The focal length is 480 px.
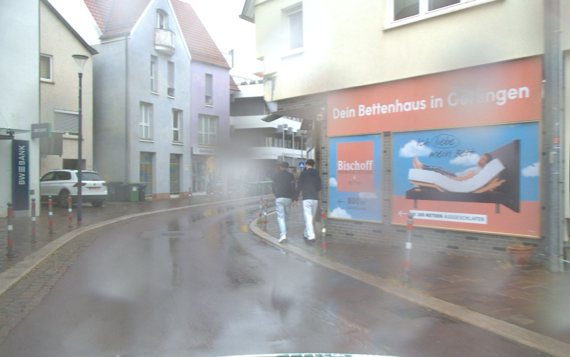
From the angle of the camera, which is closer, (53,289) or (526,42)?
(53,289)

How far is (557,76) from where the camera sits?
7082mm

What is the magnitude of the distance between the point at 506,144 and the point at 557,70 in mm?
1471

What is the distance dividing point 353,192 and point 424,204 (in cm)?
182

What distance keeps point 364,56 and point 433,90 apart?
184cm

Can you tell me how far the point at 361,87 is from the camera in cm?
1053

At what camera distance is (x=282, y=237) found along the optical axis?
36.9ft

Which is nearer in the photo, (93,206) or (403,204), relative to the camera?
(403,204)

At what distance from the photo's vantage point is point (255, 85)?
185 ft

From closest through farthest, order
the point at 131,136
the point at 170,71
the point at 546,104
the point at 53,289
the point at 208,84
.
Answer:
the point at 53,289 < the point at 546,104 < the point at 131,136 < the point at 170,71 < the point at 208,84

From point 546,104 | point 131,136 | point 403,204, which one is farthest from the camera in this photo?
point 131,136

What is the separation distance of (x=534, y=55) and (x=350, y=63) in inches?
153

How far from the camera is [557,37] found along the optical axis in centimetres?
710

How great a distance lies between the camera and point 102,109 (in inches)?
1137

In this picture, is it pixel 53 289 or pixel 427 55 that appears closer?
pixel 53 289

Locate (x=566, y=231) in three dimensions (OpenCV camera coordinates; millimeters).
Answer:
(4056, 777, 7013)

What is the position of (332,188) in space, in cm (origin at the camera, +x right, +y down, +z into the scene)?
(101, 29, 1128)

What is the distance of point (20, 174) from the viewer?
51.6 ft

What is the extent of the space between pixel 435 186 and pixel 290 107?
4.57 m

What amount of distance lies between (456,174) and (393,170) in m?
1.41

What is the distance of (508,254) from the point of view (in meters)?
8.21

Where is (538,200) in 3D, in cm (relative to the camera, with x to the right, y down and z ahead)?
(410, 39, 792)

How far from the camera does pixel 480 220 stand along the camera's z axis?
863 cm
